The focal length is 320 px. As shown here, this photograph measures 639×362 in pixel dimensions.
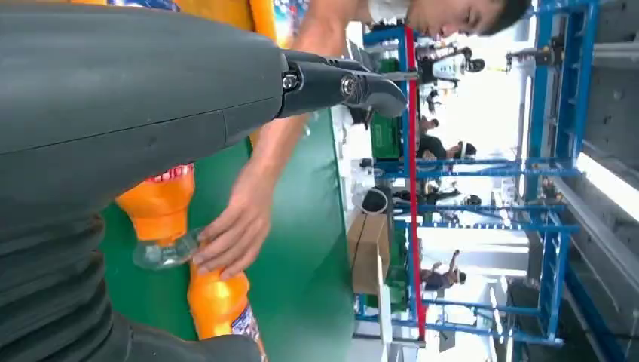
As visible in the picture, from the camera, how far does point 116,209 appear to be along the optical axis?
13.18 inches

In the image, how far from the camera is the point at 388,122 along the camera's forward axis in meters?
2.52

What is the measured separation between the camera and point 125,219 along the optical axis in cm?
34.4

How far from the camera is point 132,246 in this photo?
1.148ft
